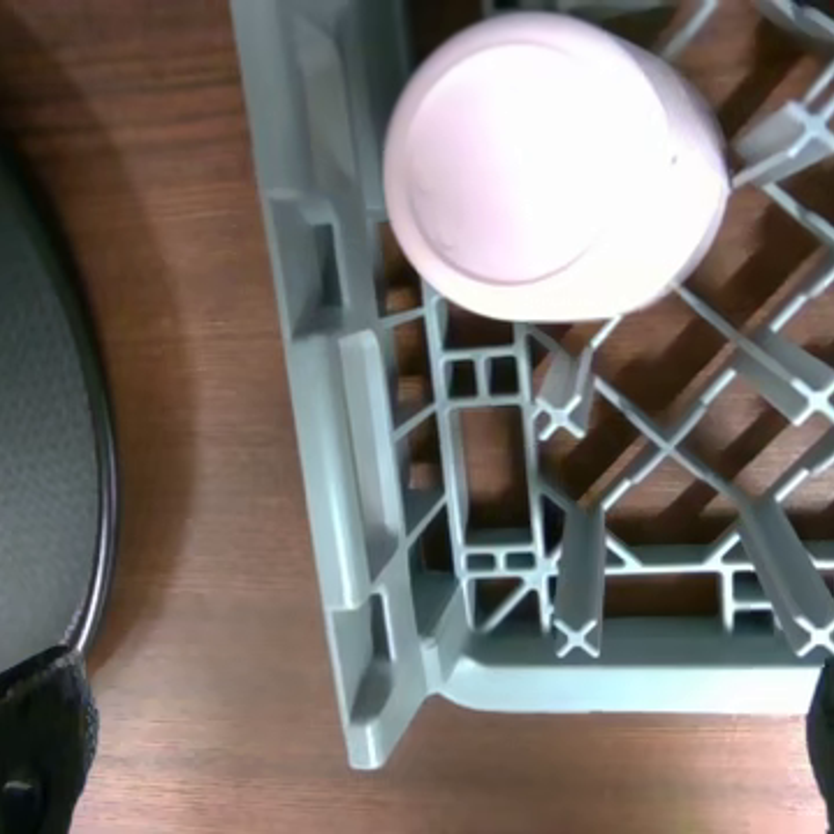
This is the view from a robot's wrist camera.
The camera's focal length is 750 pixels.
Query: teleop check: sideways distance from claw to the upside-down pink cup @ (552, 163)?
Result: Looks like 2.0 cm to the right.
Query: Tell me the distance from the viewpoint to the upside-down pink cup @ (552, 163).
Result: I'd estimate 14.5 cm.
Query: End effector frame, image vertical: up or down toward the upside-down pink cup @ (552, 163)?
Result: Should be up.
